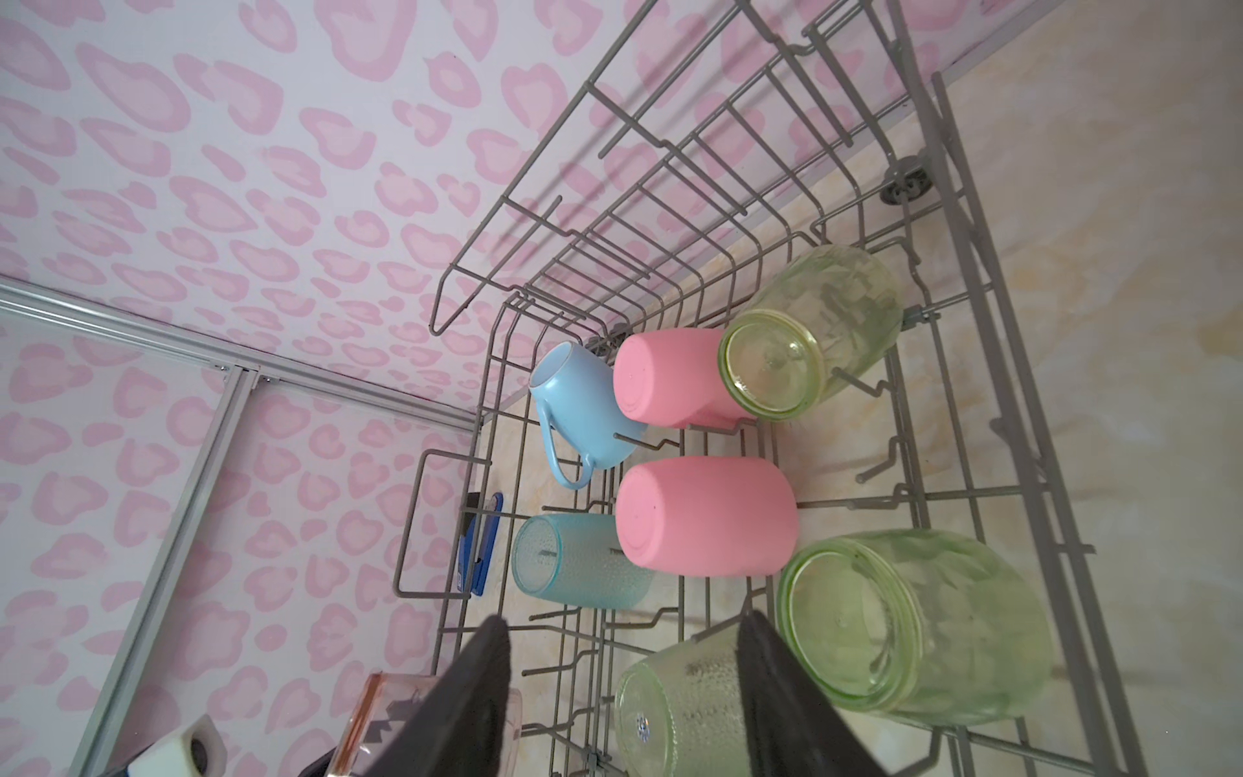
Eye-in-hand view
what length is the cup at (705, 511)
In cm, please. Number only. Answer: 11.8
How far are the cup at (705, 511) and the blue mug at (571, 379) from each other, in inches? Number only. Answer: 7.0
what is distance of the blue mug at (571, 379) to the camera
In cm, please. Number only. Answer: 38.8
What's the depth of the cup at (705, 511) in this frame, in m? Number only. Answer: 0.259
